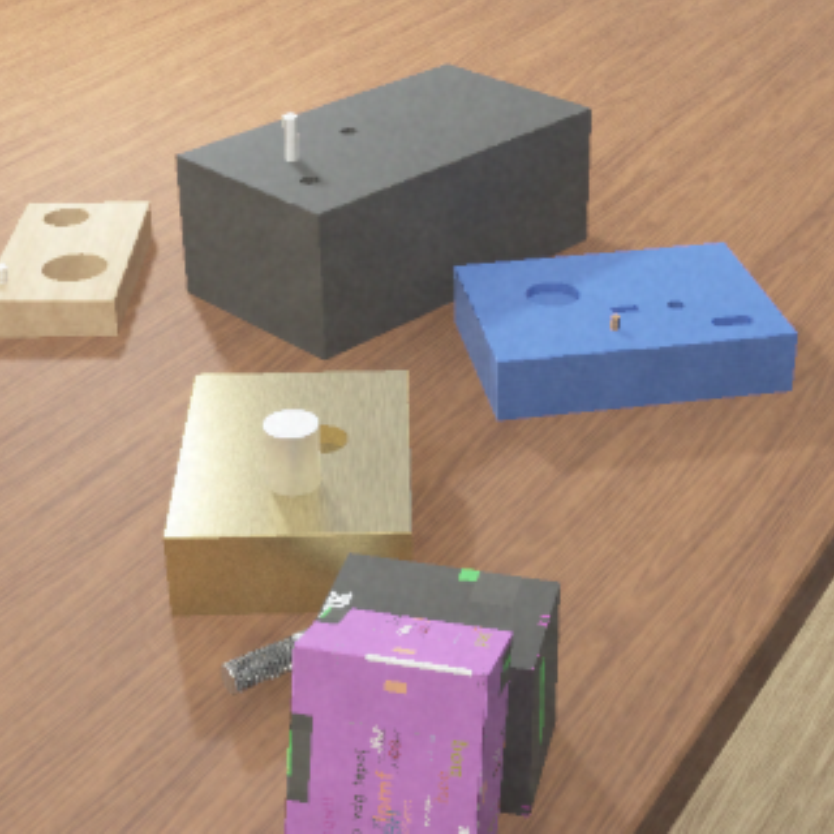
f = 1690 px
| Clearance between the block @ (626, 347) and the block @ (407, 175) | 1.5cm |
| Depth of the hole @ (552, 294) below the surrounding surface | 0.5cm |
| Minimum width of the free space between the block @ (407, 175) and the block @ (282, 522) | 7.5cm |
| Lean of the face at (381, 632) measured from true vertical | 72° |
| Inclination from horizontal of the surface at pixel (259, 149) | 0° |
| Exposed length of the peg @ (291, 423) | 2.6cm |
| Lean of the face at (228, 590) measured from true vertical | 0° |
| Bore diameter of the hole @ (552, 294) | 2.6cm |
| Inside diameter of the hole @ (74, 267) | 3.3cm |
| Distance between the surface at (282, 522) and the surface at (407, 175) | 24.3cm |
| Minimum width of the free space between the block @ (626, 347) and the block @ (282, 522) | 4.3cm |
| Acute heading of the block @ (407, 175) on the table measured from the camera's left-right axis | 45° |
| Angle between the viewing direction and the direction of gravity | 60° |
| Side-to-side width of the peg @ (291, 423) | 2.1cm |
